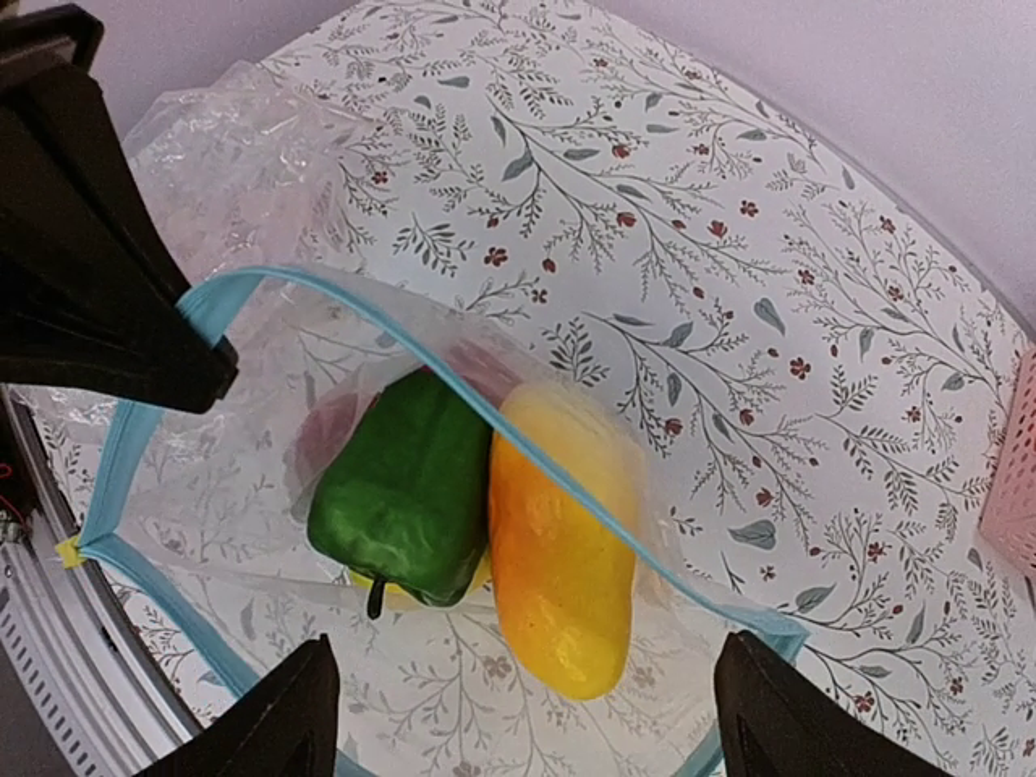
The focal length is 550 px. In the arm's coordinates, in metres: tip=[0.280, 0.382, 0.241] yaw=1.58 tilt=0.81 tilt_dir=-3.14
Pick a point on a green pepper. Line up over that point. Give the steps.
Green pepper: pixel (397, 513)
Where the gripper would land: (526, 634)
Gap right in the image ≈ -0.044 m
Gap up in the image ≈ 0.040 m
Image right, in the arm's axes = (cos(yaw), sin(yaw)) = (cos(1.58), sin(1.58)) = (-0.009, 1.000)
Image up, in the arm's axes = (-sin(yaw), cos(yaw)) = (-1.000, -0.009)
Move = gap right × image right + gap up × image up = -0.044 × (-0.009, 1.000) + 0.040 × (-1.000, -0.009) = (-0.040, -0.044) m
Target = tip + move = (0.280, 0.382) + (-0.040, -0.044) = (0.240, 0.338) m
Distance to move = √((-0.040)² + (-0.044)²) = 0.059 m
Lined up before the move (within 0.02 m)? 0.059 ≥ 0.02, so no
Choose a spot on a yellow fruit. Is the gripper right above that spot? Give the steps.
Yellow fruit: pixel (562, 570)
Where the gripper would land: (526, 634)
Gap right in the image ≈ 0.011 m
Gap up in the image ≈ 0.021 m
Image right, in the arm's axes = (cos(yaw), sin(yaw)) = (cos(1.58), sin(1.58)) = (-0.009, 1.000)
Image up, in the arm's axes = (-sin(yaw), cos(yaw)) = (-1.000, -0.009)
Move = gap right × image right + gap up × image up = 0.011 × (-0.009, 1.000) + 0.021 × (-1.000, -0.009) = (-0.021, 0.011) m
Target = tip + move = (0.280, 0.382) + (-0.021, 0.011) = (0.259, 0.393) m
Distance to move = √((-0.021)² + 0.011²) = 0.024 m
Lined up (within 0.02 m)? 0.024 ≥ 0.02, so no
